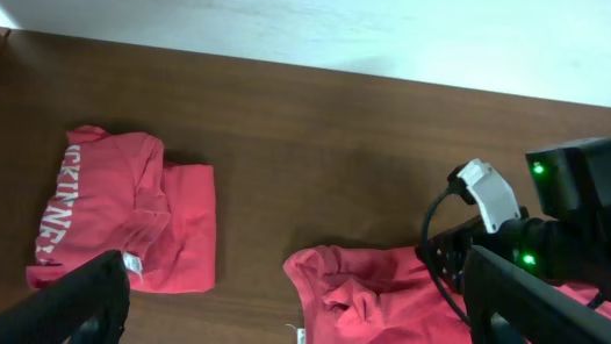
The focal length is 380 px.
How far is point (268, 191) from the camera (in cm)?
57.6
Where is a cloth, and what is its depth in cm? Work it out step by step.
Pixel: (130, 205)
Edges: (48, 206), (214, 213)
Size in the image = sqrt((214 - 48)^2 + (213 - 206)^2) = 166 px
True size: about 21.8 cm
Distance = focal length * true size / size in the image = 380 * 21.8 / 166 = 49.9 cm
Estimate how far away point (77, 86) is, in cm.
65.1
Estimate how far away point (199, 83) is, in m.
0.659
